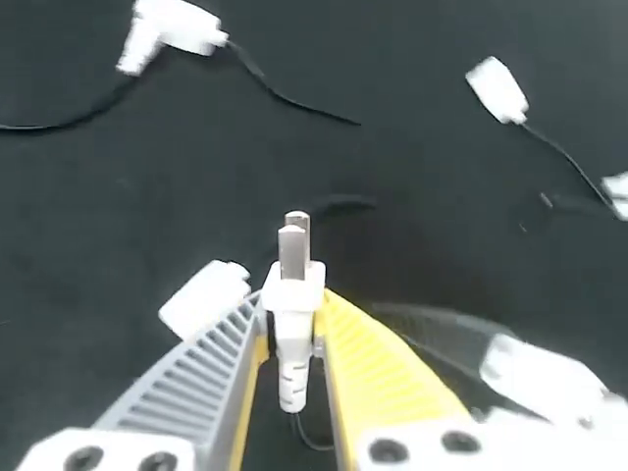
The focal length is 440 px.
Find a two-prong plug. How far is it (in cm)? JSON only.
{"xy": [291, 279], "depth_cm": 12.1}
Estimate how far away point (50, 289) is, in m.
0.272
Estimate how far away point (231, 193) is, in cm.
32.9
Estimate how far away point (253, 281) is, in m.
0.313
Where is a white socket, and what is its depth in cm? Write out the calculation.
Location: (203, 297)
Endpoints: (170, 329), (243, 267)
Span in the image = sqrt((243 - 170)^2 + (329 - 267)^2) = 96 px
Physical span: about 6.3 cm
Distance from the camera = focal length * physical span / span in the image = 440 * 6.3 / 96 = 28.9 cm
